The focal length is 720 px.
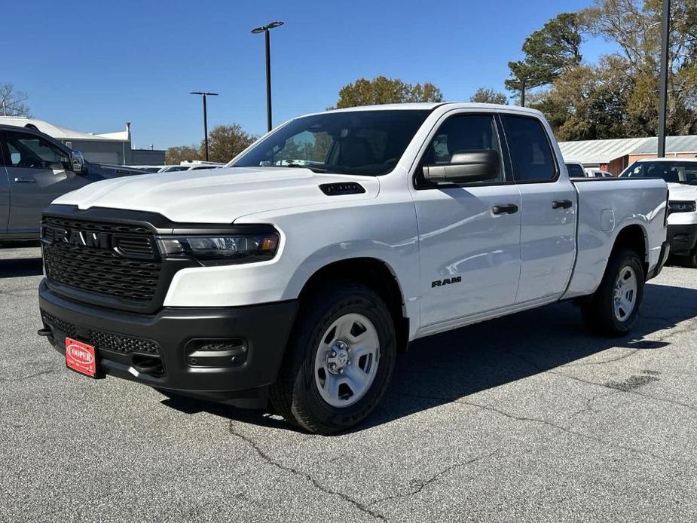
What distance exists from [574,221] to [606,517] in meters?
2.97

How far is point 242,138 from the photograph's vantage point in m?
63.7

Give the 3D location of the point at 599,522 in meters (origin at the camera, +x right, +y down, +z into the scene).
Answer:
(1.09, 1.13, 3.11)

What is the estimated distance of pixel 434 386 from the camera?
5.00 metres

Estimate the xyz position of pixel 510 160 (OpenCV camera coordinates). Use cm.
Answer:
(120, -75, 532)

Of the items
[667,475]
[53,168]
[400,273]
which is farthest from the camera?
[53,168]

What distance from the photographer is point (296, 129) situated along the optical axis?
17.8ft

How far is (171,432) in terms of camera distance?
4.04m

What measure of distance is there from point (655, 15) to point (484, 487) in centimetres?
5543

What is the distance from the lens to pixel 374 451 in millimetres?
3838

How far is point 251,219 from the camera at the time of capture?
3.56 m

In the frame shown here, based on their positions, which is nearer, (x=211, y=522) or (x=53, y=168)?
(x=211, y=522)

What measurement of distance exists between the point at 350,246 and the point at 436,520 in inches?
59.5

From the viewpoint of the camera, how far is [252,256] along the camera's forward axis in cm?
354

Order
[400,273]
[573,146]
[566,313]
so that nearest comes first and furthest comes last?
[400,273]
[566,313]
[573,146]

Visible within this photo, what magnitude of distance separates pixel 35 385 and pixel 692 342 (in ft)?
17.7

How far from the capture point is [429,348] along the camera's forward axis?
6.07 m

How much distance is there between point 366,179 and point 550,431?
5.99ft

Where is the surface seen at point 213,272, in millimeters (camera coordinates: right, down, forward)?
(-653, 53, 3473)

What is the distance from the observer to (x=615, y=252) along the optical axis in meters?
6.43

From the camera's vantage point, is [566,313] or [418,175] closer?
[418,175]

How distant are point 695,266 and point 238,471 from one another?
394 inches
